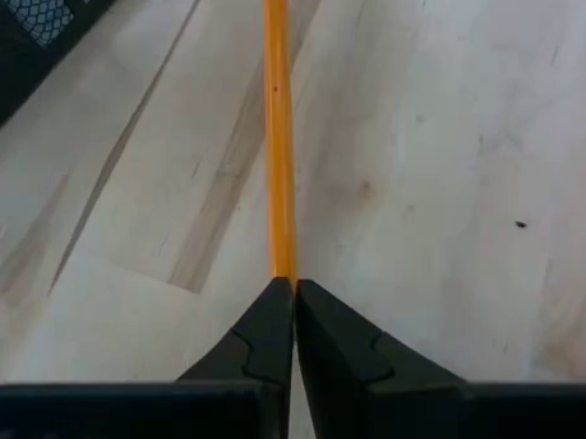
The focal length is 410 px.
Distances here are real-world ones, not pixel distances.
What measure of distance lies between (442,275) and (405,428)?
6.5cm

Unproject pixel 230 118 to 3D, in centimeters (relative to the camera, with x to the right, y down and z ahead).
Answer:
(-1.9, -3.0, 12.2)

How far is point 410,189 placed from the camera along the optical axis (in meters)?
0.113

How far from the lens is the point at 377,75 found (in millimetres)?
125

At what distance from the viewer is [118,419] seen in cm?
3.4

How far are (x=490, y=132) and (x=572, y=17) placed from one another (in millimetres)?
47

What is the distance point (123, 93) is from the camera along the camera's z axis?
12.4 centimetres

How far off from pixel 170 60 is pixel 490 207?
102mm

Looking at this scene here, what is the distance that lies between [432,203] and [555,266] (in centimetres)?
3.2

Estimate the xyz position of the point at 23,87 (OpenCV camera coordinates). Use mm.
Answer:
(-89, -44, 129)

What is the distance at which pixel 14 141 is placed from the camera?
120 millimetres

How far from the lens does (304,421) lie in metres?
0.098

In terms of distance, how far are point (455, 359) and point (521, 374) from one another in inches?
0.57

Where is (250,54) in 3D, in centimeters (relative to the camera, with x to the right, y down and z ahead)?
(-1.3, -5.2, 13.0)

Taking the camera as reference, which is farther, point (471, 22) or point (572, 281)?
point (471, 22)

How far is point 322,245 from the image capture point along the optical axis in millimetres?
109

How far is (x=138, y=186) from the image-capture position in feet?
0.374

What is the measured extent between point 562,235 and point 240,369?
90 mm

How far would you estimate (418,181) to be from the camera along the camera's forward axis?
113 millimetres

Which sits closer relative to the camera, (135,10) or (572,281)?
(572,281)
